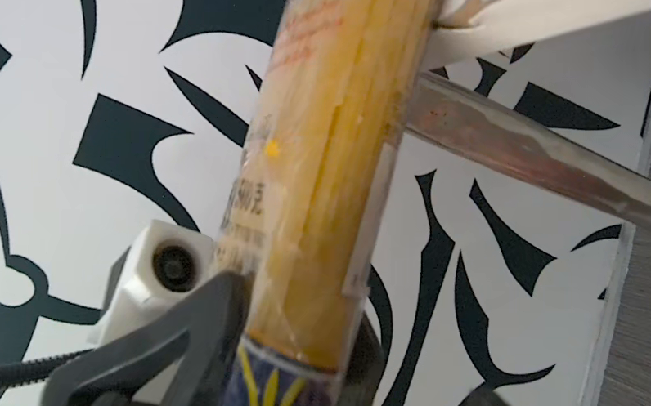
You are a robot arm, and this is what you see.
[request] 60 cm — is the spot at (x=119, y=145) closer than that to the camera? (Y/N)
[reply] Y.
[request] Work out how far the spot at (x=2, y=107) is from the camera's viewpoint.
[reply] ~40.9 cm.
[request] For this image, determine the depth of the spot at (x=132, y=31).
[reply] ~43.2 cm.
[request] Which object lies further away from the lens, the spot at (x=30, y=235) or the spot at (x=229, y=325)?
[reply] The spot at (x=30, y=235).
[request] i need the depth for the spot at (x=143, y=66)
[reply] ~43.7 cm.
